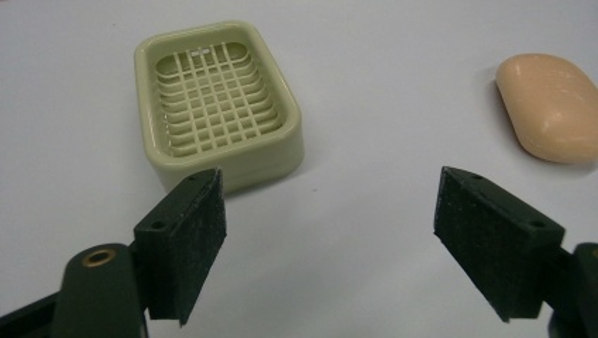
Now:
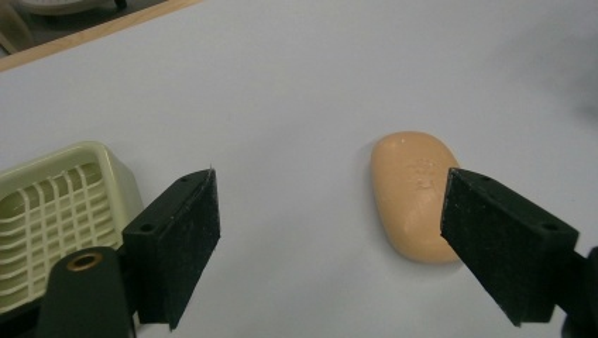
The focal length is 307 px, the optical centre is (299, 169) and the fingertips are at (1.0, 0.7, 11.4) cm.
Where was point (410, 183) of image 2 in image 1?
[549, 88]
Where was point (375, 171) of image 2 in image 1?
[505, 82]
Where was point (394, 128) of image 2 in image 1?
[515, 51]
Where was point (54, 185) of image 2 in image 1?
[201, 55]
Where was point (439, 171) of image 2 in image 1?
[576, 82]
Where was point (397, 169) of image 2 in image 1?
[531, 78]
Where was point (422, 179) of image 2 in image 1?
[561, 86]
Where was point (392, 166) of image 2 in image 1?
[525, 77]
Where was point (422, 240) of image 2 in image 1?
[558, 138]
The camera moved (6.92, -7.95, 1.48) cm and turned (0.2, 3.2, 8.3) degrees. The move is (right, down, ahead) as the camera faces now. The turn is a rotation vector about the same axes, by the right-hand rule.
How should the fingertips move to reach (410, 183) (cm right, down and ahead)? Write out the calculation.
Same point in image 1: (549, 88)
Lens distortion: small
Corrected for the turn = (549, 88) rotated by (-0.2, -3.2, -8.3) degrees = (508, 60)
Parallax in y = 60 - 183 = -123 px
Pixels from centre = 60 - 169 = -109 px
Depth = (focal length * move down - pixels from centre * move ahead) / parallax = (307 * (-7.95) - (-109) * 1.48) / (-123) = (-2440.65 - (-161.32)) / (-123) = -2279.33 / (-123) = 18.5 cm
Right of the camera = (x - centre x) * depth / focal length = (410 - 299) * 18.5 / 307 = 6.7 cm
Down from the camera = (y - centre y) * depth / focal length = (183 - 169) * 18.5 / 307 = 0.8 cm
From the fingertips = (right, down, depth) - fingertips = (6.7, 0.8, 18.5) - (1.0, 0.7, 11.4) = (5.7, 0.1, 7.1) cm
Would closing now pinch that exact spot? no
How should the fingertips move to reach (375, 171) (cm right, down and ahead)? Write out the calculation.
Same point in image 1: (505, 82)
Lens distortion: small
Corrected for the turn = (505, 82) rotated by (-0.2, -3.2, -8.3) degrees = (467, 59)
Parallax in y = 59 - 171 = -112 px
Pixels from centre = 59 - 169 = -110 px
Depth = (focal length * move down - pixels from centre * move ahead) / parallax = (307 * (-7.95) - (-110) * 1.48) / (-112) = (-2440.65 - (-162.8)) / (-112) = -2277.85 / (-112) = 20.3 cm
Right of the camera = (x - centre x) * depth / focal length = (375 - 299) * 20.3 / 307 = 5.0 cm
Down from the camera = (y - centre y) * depth / focal length = (171 - 169) * 20.3 / 307 = 0.1 cm
From the fingertips = (right, down, depth) - fingertips = (5.0, 0.1, 20.3) - (1.0, 0.7, 11.4) = (4.0, -0.6, 8.9) cm
Would closing now pinch that exact spot? no
